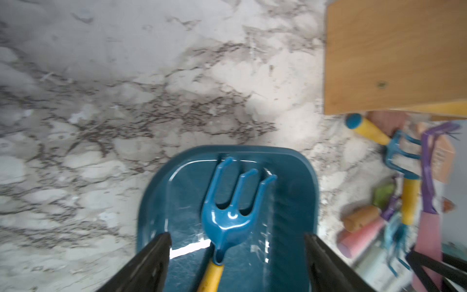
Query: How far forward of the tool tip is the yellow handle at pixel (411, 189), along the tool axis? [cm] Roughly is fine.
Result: Approximately 19 cm
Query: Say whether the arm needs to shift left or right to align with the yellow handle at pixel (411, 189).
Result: Right
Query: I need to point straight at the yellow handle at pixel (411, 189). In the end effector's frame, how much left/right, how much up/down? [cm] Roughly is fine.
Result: Right by 34 cm; down by 12 cm
